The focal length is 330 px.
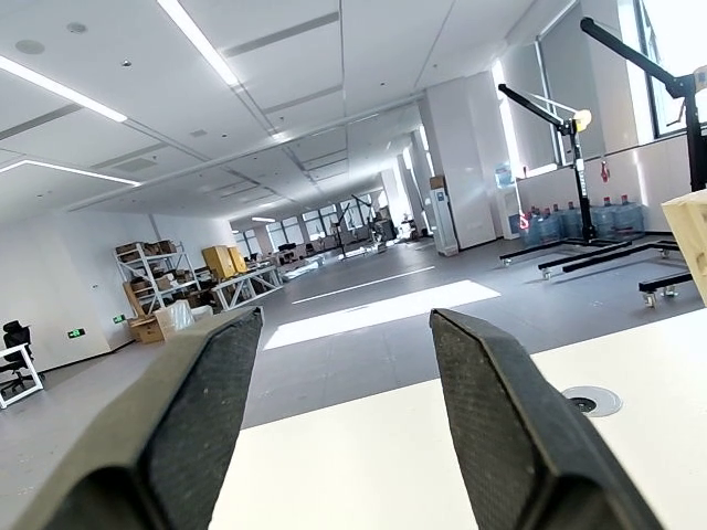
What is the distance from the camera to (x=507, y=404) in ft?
0.191

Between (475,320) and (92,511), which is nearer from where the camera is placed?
(92,511)

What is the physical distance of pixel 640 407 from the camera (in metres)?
0.340

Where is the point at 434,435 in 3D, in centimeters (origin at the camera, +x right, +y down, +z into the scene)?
(9.5, 17.0, 39.1)

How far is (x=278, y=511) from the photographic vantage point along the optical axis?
13.68 inches

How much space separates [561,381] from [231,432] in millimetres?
453

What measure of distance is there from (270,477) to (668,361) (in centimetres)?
49.3

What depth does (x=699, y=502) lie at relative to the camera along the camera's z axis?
0.234 metres

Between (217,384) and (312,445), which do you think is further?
(312,445)

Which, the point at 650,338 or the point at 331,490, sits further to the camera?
the point at 650,338

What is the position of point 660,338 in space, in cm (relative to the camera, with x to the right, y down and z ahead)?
(40.8, 6.5, 44.5)

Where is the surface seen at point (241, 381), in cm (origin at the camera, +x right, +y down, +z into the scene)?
(-2.9, 2.4, 8.6)

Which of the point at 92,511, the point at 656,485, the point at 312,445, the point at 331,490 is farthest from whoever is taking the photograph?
the point at 312,445

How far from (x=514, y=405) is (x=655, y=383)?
0.443 m

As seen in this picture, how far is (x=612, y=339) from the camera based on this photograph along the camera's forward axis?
476 millimetres

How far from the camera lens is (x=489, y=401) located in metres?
0.065

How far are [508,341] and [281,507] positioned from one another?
1.228 feet

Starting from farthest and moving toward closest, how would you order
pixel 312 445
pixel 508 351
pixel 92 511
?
1. pixel 312 445
2. pixel 508 351
3. pixel 92 511

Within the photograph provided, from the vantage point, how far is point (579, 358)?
45.6cm

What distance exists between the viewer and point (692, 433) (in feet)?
0.957

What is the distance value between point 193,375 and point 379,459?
366 millimetres

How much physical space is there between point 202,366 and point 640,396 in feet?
1.485

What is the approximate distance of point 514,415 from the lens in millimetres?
56
